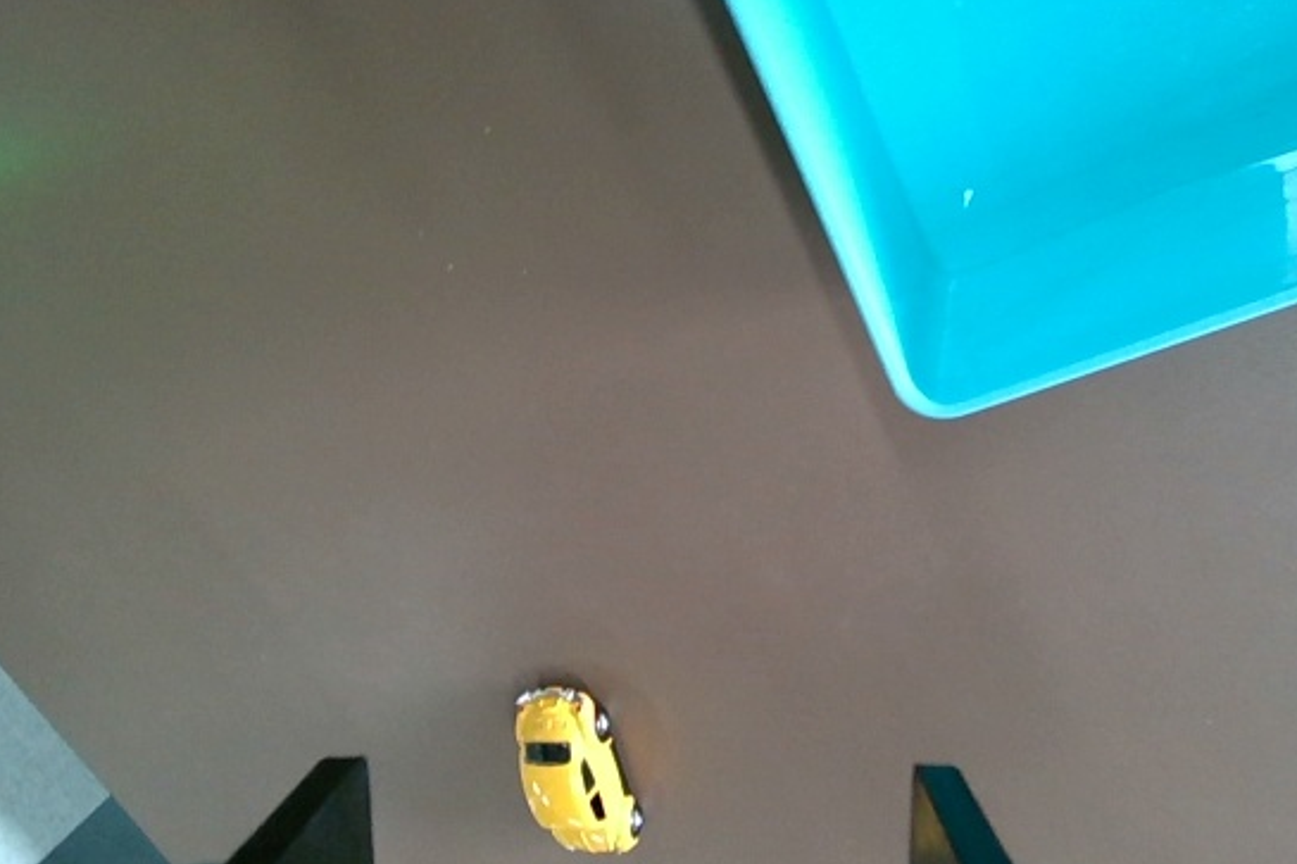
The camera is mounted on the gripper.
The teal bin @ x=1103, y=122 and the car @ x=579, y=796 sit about 381 millimetres from each other.
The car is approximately 49 millimetres in width.
